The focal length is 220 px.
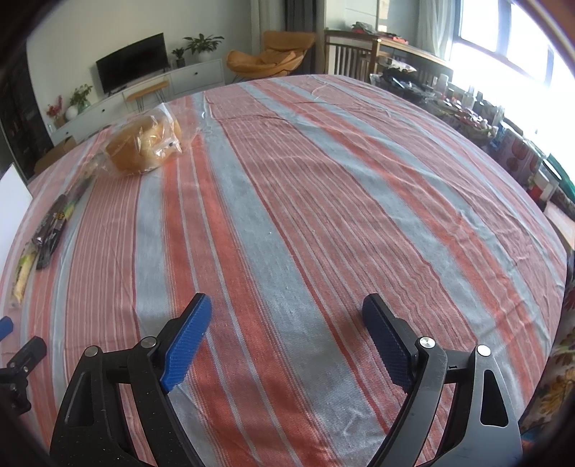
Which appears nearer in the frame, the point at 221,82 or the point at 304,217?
the point at 304,217

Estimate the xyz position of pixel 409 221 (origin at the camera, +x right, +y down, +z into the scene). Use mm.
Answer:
(100, -13, 156)

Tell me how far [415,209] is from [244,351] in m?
0.167

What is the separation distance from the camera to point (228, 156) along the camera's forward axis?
216 millimetres

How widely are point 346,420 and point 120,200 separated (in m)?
0.259

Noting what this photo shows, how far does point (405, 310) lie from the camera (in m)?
0.112

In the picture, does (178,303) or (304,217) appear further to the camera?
(304,217)

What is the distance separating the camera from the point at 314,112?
29.0 cm

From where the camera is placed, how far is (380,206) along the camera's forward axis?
0.545ft

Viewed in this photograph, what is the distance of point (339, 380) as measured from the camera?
0.093 metres

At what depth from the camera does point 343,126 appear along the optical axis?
0.258m

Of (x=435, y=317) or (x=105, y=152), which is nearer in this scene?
(x=435, y=317)

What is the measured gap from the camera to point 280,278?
0.427 ft

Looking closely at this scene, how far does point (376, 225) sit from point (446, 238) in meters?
0.065

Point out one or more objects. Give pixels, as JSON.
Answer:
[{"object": "cluttered window sill", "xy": [503, 137]}]

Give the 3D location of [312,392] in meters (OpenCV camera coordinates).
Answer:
(0.014, 0.076, 0.089)

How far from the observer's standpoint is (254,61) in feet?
5.084

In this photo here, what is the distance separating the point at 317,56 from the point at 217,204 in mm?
2478
